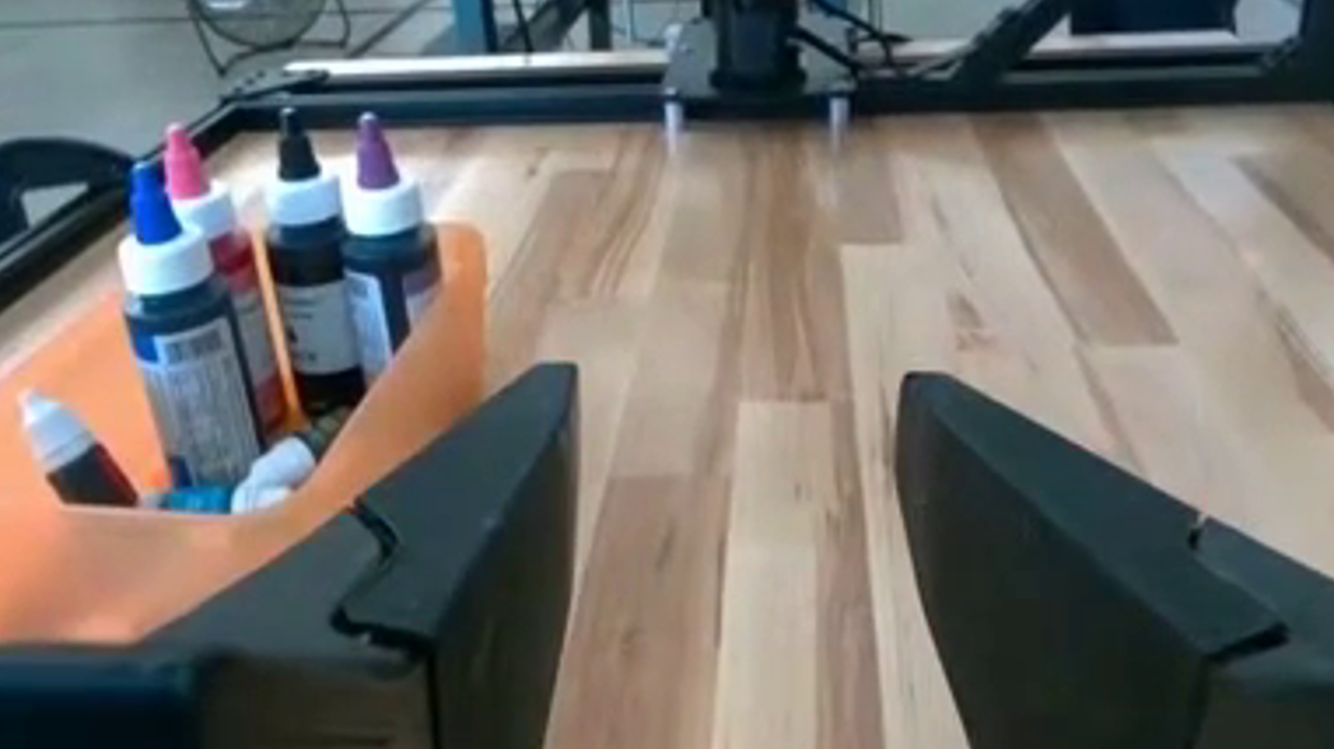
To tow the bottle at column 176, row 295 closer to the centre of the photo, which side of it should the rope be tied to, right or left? right
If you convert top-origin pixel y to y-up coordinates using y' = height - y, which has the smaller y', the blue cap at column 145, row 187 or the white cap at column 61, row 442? the white cap
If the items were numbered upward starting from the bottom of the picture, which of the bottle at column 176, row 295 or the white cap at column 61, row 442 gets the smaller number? the white cap
